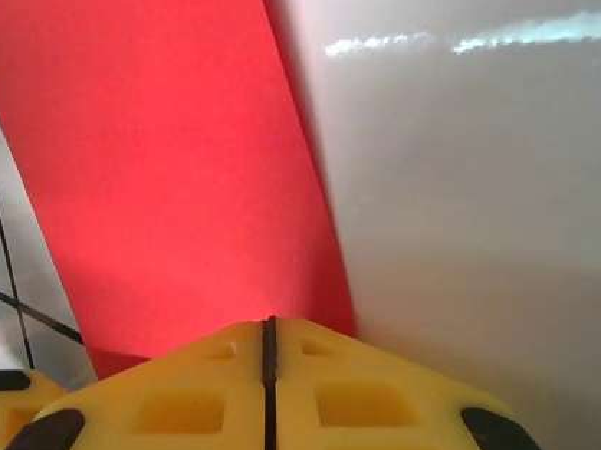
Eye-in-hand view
> sideways + vertical offset from gripper axis to the red paper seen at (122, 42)
Use cm.
2.9 cm to the left; 3.9 cm up
> Tell me the along-axis distance from the gripper's tips to the red paper. Use cm.
4.3 cm
